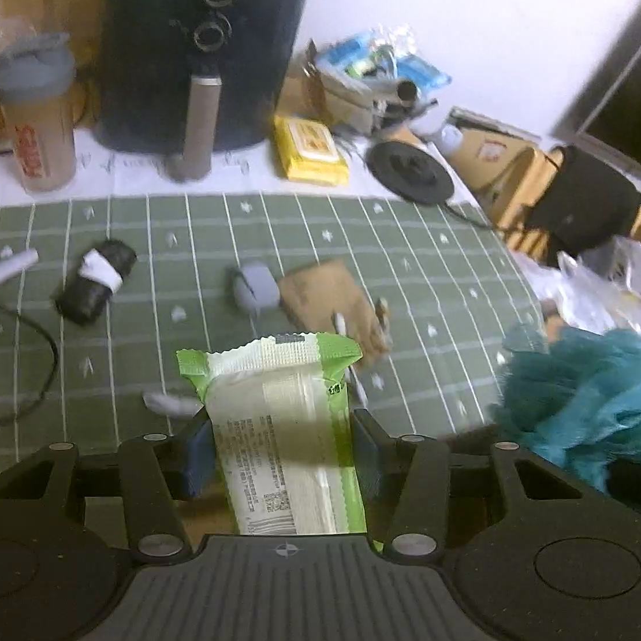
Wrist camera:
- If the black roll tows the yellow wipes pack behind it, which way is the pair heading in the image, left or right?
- left
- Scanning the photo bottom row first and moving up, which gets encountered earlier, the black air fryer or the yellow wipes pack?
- the yellow wipes pack
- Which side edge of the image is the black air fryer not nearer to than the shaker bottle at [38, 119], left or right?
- left
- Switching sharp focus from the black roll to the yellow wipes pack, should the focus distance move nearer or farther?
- farther
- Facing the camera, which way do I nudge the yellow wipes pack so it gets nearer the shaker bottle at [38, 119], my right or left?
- right
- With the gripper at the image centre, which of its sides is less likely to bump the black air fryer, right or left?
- right
